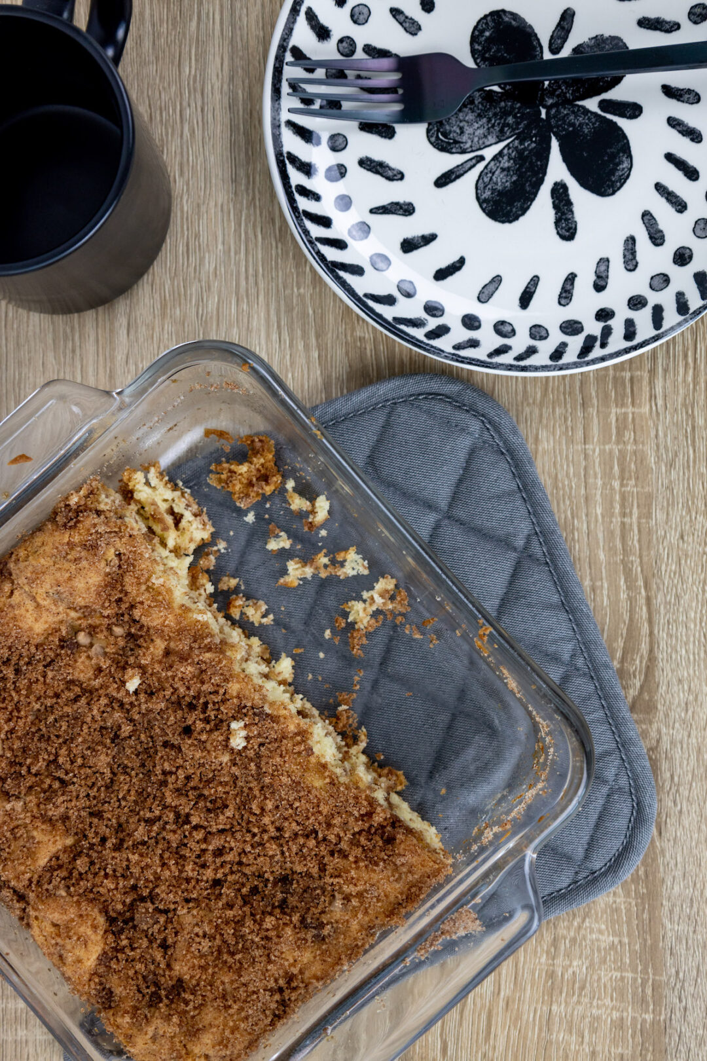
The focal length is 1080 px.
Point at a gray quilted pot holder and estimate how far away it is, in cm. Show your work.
Location: (514, 583)
Edge pixels: (408, 379), (637, 862)
Span in the image = √((637 − 408)² + (862 − 379)²) = 535 px
Physical span ≈ 20.5 cm
Distance = focal length × physical span / span in the image = 1080 × 20.5 / 535 = 41.4 cm
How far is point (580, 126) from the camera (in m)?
0.401
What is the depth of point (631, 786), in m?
0.413
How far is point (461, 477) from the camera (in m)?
0.417
